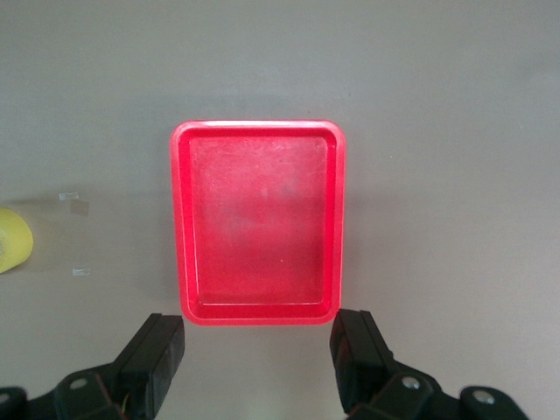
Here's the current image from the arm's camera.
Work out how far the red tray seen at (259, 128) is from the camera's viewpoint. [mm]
504 millimeters
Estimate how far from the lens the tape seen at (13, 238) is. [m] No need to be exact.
0.53 meters
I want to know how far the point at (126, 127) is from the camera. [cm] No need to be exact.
53 centimeters
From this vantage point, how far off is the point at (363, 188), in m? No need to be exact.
0.55 meters
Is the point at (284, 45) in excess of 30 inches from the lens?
no
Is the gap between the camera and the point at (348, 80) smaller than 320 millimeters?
no
